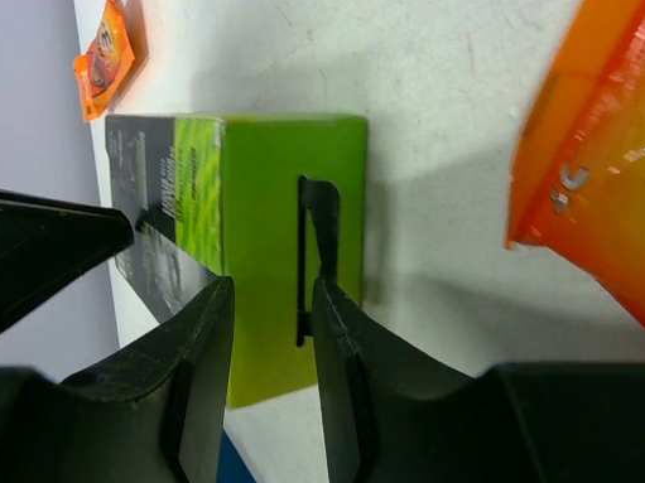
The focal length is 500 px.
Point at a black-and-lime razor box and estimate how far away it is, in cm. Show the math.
Location: (210, 182)
Edge pixels: (236, 114), (236, 406)
Apparent size = 406 − 114 = 292 px
Real size ≈ 9.4 cm
Distance from the camera = focal length × real size ÷ apparent size = 500 × 9.4 ÷ 292 = 16.1 cm
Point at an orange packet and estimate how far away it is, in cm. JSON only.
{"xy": [101, 69], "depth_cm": 45.7}
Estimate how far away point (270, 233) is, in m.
0.158
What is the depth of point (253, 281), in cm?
15.8
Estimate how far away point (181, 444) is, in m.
0.075
